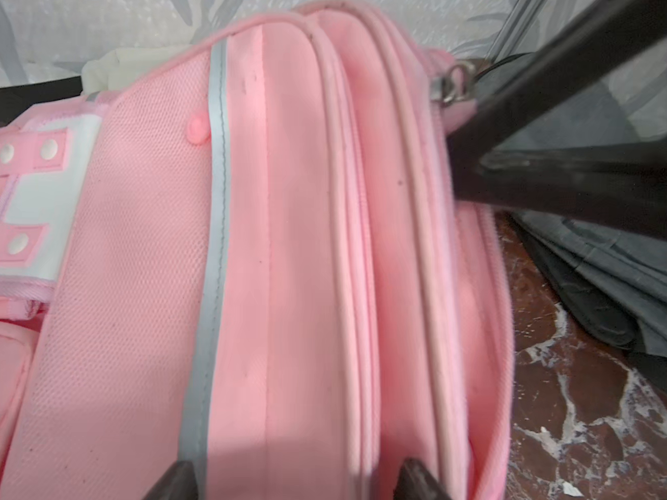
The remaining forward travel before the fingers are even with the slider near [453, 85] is 5 centimetres.
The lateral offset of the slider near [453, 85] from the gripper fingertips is 5 centimetres right.
